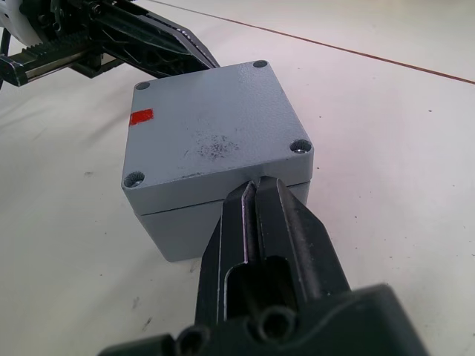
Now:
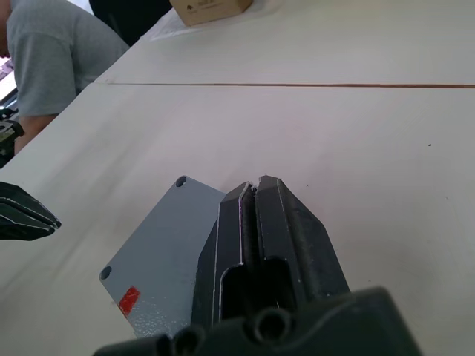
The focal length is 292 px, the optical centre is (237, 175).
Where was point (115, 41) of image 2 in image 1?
out of view
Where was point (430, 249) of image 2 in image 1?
[428, 193]
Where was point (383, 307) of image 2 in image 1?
on the gripper
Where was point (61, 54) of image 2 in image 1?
out of view
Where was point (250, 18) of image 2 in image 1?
out of view
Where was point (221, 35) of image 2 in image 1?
out of view
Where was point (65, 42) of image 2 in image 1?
out of view
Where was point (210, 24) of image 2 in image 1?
out of view
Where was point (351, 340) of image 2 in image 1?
on the gripper
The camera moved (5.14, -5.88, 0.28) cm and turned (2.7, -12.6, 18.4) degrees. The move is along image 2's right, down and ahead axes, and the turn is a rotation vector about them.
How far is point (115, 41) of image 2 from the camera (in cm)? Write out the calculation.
Same point in image 1: out of view, so can't triangulate
Depth by eye ≈ 87.5 cm
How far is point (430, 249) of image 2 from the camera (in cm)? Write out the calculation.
Same point in image 1: (428, 193)
Lens distortion: small
Corrected for the turn = (428, 193) rotated by (-2.7, 12.6, -18.4) degrees = (533, 127)
Shift in y = 127 - 249 = -122 px
Pixels from centre = 127 - 175 = -48 px
Depth = (focal length × move down - pixels from centre × move ahead) / shift = (292 × (-5.88) - (-48) × 0.28) / (-122) = (-1716.96 - (-13.44)) / (-122) = -1703.52 / (-122) = 14.0 cm
